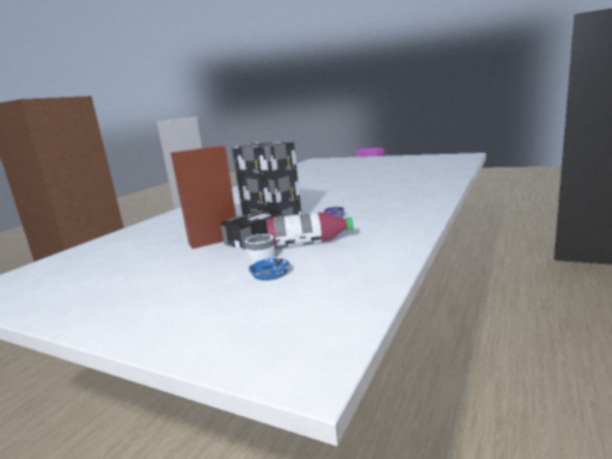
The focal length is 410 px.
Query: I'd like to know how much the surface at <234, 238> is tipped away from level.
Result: 90°
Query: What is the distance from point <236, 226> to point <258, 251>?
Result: 130 mm
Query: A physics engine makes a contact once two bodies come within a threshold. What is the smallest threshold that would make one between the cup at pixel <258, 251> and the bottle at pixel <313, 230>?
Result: 9 mm
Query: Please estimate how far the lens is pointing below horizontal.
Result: 17°
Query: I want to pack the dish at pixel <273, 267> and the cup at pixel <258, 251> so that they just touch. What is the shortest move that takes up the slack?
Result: 11 mm
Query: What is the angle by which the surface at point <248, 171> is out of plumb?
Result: 0°
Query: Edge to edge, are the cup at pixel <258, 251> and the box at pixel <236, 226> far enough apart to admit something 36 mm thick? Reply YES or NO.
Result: YES
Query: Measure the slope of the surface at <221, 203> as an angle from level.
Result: 90°
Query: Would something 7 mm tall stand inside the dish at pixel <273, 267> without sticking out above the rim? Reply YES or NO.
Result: YES
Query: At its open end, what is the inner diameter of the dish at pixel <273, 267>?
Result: 76 mm
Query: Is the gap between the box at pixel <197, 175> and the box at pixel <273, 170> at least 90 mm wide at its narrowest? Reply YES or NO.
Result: NO
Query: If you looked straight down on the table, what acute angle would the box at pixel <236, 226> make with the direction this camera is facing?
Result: 45°
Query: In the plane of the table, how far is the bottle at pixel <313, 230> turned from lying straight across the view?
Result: 6°
